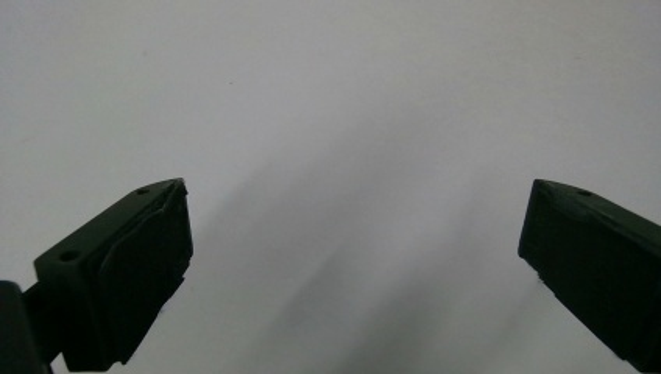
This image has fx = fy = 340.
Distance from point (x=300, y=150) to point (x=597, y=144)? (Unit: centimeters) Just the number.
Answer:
13.2
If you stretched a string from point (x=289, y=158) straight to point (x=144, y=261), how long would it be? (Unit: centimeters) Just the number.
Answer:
9.5
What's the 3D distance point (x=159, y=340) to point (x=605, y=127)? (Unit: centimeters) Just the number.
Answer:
21.1
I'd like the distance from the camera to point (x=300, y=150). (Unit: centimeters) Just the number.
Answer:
16.1
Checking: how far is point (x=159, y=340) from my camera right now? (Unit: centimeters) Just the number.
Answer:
13.4
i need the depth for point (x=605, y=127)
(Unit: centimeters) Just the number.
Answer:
15.0
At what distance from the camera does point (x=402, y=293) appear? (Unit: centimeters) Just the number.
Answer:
13.2
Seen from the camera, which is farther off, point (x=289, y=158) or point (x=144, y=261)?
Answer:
point (x=289, y=158)
